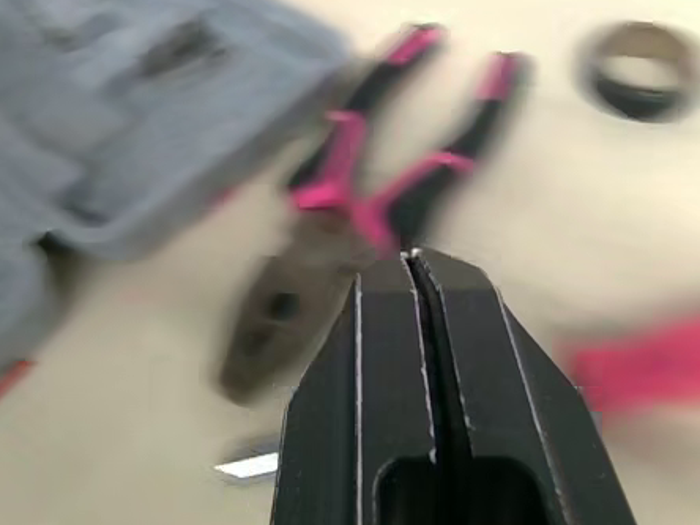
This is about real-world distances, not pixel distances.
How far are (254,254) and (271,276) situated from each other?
17 millimetres

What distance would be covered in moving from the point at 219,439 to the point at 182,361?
26 mm

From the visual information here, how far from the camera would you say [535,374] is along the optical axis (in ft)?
0.219

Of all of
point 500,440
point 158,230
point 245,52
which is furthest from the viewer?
point 245,52

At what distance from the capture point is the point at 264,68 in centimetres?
23.6

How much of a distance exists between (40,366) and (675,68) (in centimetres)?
24.4

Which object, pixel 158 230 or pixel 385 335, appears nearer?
pixel 385 335

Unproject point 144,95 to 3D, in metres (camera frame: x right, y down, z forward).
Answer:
(-0.078, -0.063, 0.232)

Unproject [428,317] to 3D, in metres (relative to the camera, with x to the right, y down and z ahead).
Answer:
(0.009, 0.007, 0.075)

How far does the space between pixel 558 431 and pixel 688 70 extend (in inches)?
8.77

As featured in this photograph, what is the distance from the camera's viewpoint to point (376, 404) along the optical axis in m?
0.062

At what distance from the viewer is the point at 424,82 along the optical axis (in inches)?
9.35

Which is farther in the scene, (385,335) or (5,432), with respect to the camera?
(5,432)

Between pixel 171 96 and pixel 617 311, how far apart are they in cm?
17.1

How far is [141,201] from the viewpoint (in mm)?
195

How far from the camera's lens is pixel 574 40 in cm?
24.9

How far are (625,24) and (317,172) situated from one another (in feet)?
0.490

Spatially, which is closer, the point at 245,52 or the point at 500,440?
the point at 500,440

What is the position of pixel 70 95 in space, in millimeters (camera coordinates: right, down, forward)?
(-108, -64, 234)

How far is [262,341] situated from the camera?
16.8cm

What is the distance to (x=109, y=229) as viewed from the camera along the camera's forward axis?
179mm

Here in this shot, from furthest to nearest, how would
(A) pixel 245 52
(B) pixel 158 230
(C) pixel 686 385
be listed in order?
(A) pixel 245 52, (B) pixel 158 230, (C) pixel 686 385

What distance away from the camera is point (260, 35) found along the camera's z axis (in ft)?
0.809
